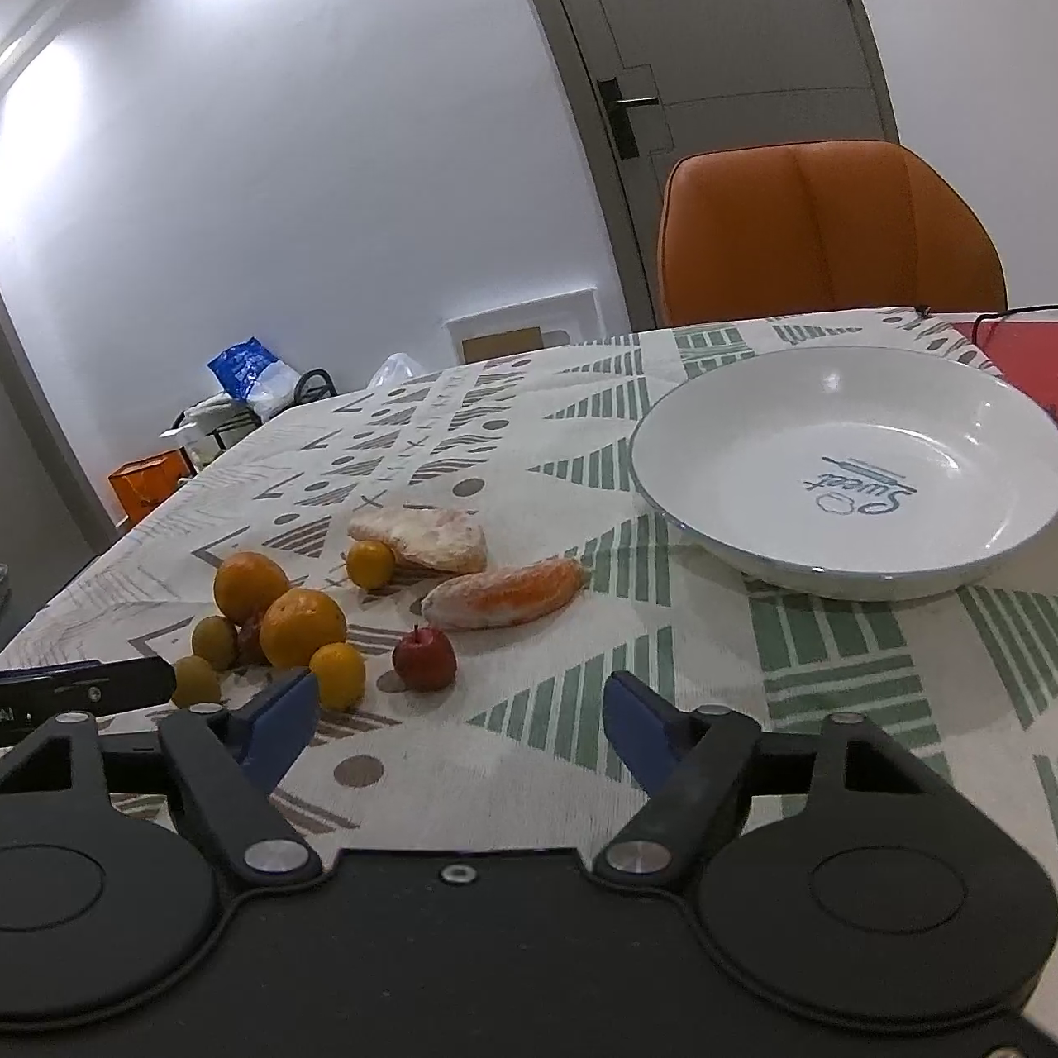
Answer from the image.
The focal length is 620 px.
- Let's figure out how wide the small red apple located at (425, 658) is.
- That'd be about 2.4 centimetres.
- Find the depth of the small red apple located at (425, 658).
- It's roughly 22.7 centimetres from the lens.
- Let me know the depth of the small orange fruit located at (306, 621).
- Looks like 24.9 centimetres.
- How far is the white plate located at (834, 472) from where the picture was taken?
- It's roughly 25.3 centimetres from the lens.
